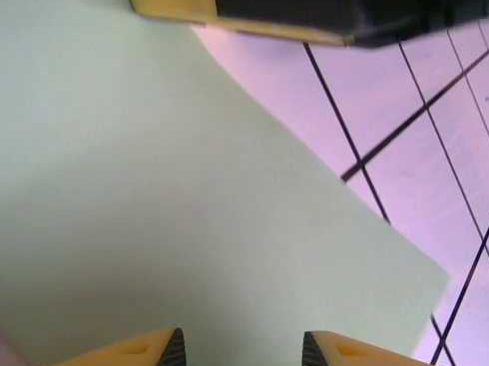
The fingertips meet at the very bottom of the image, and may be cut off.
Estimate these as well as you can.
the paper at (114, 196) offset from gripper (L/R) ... Left: 0.03 meters.
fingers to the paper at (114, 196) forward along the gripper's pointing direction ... 0.02 meters.
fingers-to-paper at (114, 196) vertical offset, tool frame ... Up: 0.03 meters.
